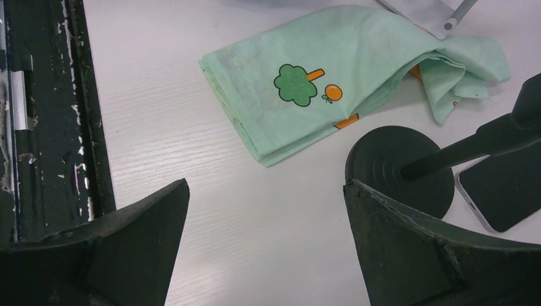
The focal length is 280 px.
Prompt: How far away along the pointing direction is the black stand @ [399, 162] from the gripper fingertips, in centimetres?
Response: 8.7 centimetres

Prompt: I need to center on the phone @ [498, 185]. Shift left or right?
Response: right

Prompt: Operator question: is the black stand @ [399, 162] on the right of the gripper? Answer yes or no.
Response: yes

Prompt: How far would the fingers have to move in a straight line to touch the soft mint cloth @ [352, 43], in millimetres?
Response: 242 millimetres

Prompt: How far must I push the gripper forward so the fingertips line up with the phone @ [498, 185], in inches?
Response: 3.0 inches

